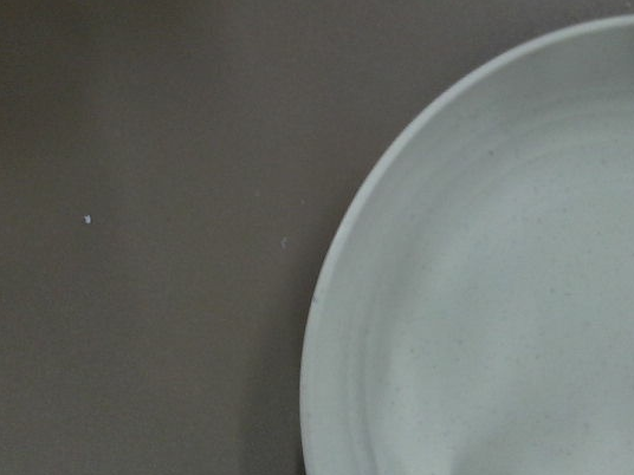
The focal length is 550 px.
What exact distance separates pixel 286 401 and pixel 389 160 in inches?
3.11

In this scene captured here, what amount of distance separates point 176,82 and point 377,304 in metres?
0.093

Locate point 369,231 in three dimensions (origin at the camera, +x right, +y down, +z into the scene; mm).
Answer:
(14, -2, 149)

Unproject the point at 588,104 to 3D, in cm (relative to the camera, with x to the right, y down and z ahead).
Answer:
(8.0, -3.9, 16.4)

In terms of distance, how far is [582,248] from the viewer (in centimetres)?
16.8

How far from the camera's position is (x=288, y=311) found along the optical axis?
169 millimetres

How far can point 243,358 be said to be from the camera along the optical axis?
0.551 ft

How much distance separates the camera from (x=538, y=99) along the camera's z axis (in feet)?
0.521

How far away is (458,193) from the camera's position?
0.534 ft

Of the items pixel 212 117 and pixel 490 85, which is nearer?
pixel 490 85

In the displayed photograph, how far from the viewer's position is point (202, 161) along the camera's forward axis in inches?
6.79

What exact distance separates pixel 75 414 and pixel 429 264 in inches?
4.61

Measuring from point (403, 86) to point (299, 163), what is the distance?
0.041m

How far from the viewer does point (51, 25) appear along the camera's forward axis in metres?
0.175

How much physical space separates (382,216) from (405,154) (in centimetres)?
1.8

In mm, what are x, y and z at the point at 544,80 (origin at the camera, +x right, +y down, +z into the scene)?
(64, -44, 155)

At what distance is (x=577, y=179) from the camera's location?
0.556 ft

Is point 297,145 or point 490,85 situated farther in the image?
point 297,145

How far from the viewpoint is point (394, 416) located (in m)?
0.161

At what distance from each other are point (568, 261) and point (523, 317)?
2.2 cm

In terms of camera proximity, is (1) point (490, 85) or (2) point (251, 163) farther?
(2) point (251, 163)
